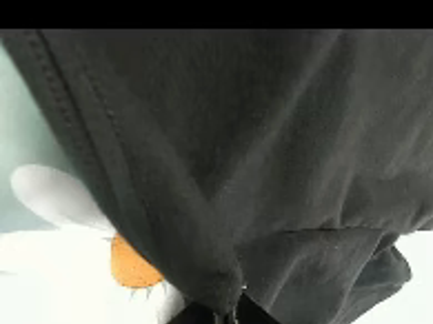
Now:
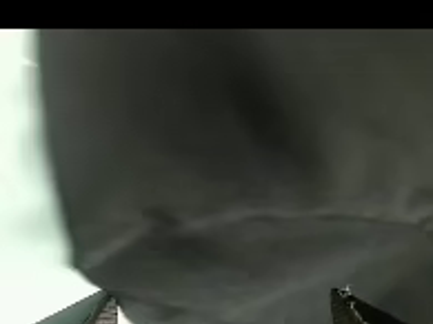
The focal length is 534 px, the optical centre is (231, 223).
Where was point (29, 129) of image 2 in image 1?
out of view
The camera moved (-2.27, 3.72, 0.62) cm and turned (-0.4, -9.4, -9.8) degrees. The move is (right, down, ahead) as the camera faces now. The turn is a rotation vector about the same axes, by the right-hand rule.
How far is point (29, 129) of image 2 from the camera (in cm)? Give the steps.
Same point in image 1: out of view, so can't triangulate
Estimated depth ≈ 13.4 cm
